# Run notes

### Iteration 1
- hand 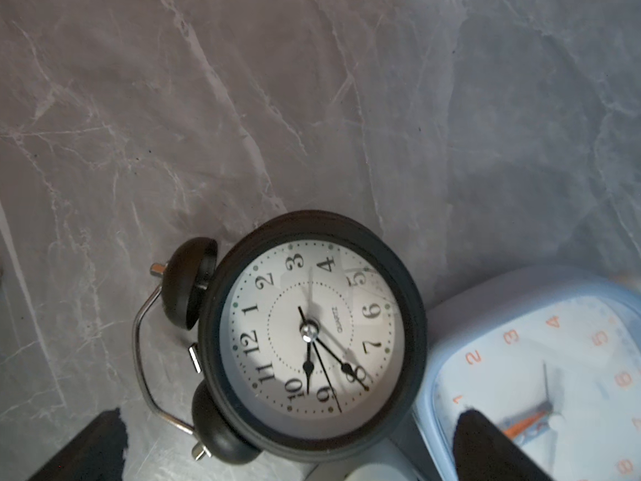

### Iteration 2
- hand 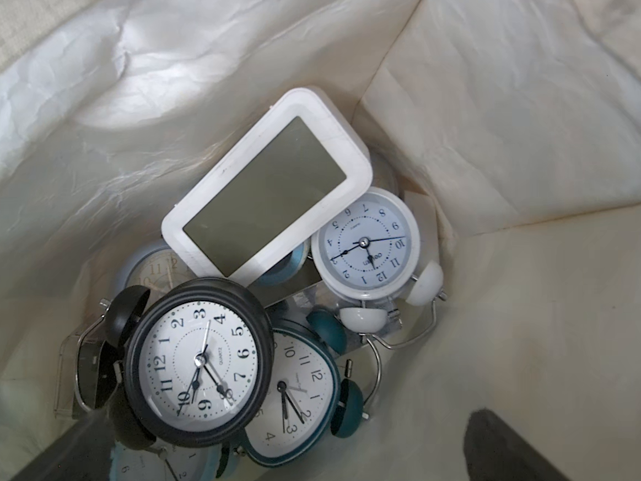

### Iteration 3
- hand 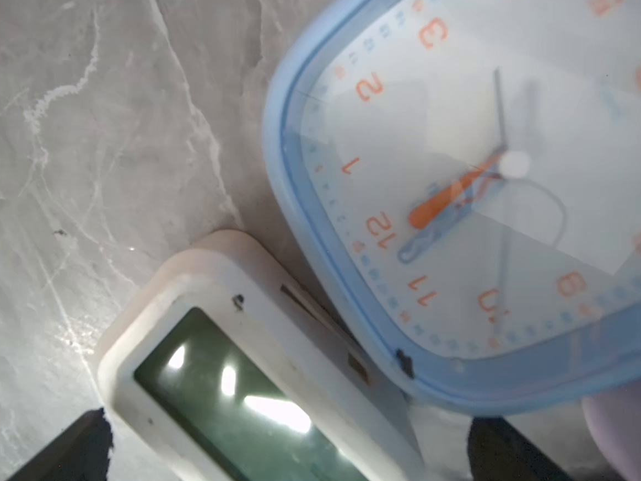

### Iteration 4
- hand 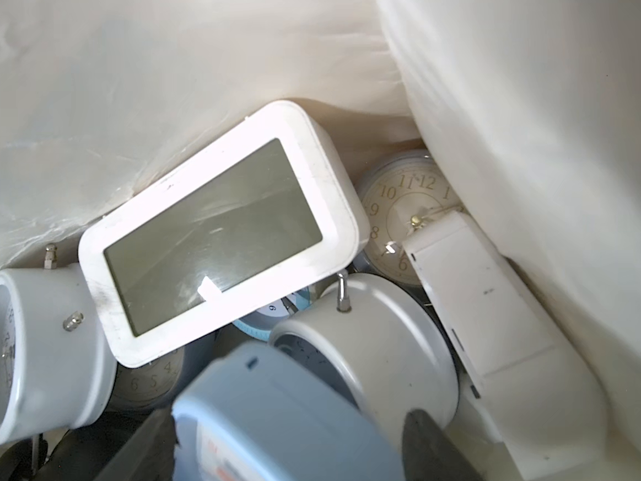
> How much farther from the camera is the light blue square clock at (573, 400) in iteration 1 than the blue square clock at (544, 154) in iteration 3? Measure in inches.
2.6 inches.
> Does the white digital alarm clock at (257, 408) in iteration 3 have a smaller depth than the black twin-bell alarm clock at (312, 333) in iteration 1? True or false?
True.
